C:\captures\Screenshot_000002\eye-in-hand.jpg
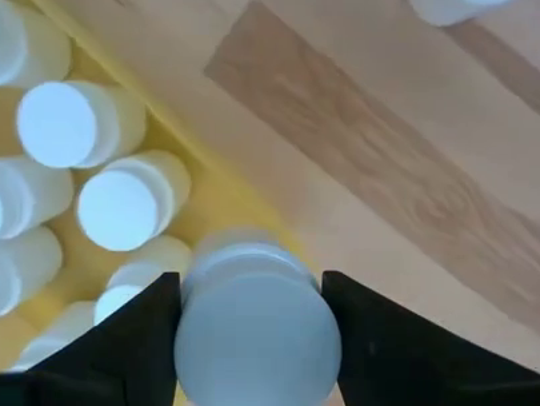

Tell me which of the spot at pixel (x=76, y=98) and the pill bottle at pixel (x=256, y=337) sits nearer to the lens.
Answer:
pill bottle at pixel (x=256, y=337)
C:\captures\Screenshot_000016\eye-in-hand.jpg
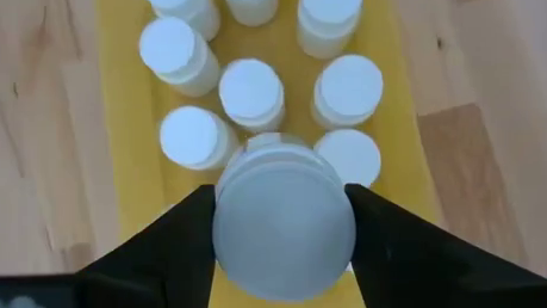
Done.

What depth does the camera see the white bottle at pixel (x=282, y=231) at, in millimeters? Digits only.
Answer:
94
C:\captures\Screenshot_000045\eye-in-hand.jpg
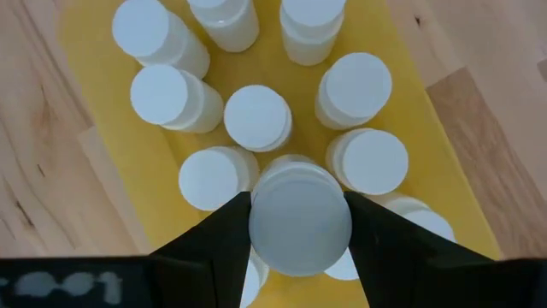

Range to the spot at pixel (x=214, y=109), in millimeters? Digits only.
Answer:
204
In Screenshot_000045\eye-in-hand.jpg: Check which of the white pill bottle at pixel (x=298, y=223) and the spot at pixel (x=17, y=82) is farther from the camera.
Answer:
spot at pixel (x=17, y=82)
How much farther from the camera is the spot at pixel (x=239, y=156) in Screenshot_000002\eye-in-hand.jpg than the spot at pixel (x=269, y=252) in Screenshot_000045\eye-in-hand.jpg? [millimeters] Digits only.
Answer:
150
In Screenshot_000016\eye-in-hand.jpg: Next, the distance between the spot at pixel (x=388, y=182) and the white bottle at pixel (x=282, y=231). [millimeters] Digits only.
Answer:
161
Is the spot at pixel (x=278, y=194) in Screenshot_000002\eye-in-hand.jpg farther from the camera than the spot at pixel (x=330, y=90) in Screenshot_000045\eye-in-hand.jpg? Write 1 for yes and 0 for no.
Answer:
1
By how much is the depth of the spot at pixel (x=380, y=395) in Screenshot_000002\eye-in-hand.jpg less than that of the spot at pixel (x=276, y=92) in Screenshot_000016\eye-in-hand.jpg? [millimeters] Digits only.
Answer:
147
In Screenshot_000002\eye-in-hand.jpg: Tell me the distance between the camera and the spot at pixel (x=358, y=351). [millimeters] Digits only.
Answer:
86
